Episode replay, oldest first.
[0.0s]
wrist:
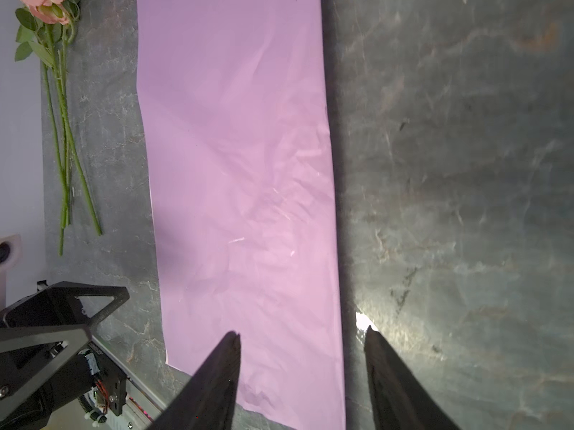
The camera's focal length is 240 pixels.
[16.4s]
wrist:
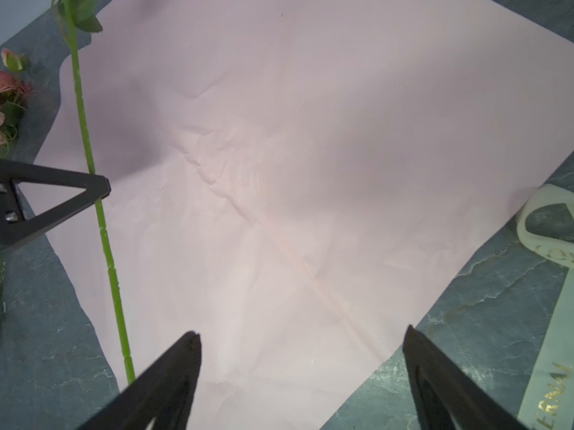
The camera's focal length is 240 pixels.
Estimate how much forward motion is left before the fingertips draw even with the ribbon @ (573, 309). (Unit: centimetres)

5.1 cm

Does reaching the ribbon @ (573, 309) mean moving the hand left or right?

right

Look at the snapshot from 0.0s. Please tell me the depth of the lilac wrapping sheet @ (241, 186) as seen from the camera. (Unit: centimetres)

23.6 cm

